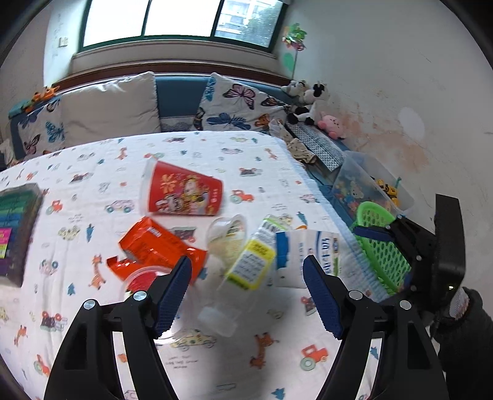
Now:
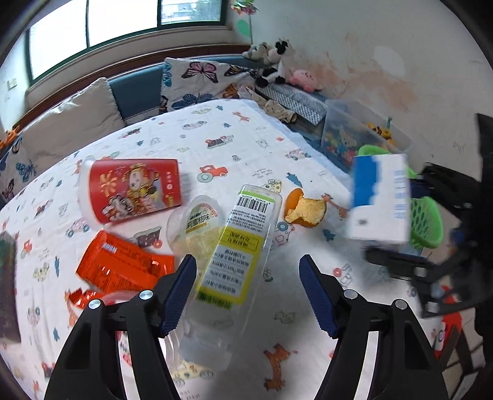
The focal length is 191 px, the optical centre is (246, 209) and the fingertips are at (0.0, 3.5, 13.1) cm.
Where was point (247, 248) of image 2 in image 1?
[265, 256]
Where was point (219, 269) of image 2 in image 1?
[244, 264]
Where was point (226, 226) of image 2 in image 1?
[252, 239]
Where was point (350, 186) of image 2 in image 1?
[344, 232]
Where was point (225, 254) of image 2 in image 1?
[250, 256]
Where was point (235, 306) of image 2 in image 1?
[250, 290]
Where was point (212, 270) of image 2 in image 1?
[240, 264]
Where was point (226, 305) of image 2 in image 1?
[245, 288]
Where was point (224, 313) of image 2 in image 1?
[241, 293]
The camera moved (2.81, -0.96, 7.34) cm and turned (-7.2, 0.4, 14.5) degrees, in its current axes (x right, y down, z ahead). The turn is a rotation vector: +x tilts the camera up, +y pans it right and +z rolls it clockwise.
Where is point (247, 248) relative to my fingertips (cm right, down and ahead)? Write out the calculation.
In image 1: (265, 256)
Lens distortion: too large to triangulate
Depth by eye ≈ 14.2 cm
Right of the camera = (x - centre x) * depth / focal length = (247 - 246) * 14.2 / 191 = 0.1 cm
Down from the camera = (y - centre y) * depth / focal length = (248 - 209) * 14.2 / 191 = 2.9 cm
Offset = (right, down, depth) - fingertips = (0.1, 2.9, 14.2) - (0.0, 3.5, 13.1) = (0.1, -0.6, 1.1) cm
Is that point where the fingertips would close? maybe
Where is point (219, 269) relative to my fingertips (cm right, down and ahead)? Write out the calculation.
In image 1: (244, 264)
Lens distortion: too large to triangulate
Depth by eye ≈ 13.0 cm
Right of the camera = (x - centre x) * depth / focal length = (219 - 246) * 13.0 / 191 = -1.8 cm
Down from the camera = (y - centre y) * depth / focal length = (269 - 209) * 13.0 / 191 = 4.1 cm
Offset = (right, down, depth) - fingertips = (-1.8, 4.1, 13.0) - (0.0, 3.5, 13.1) = (-1.8, 0.6, -0.1) cm
Is that point where the fingertips would close? yes
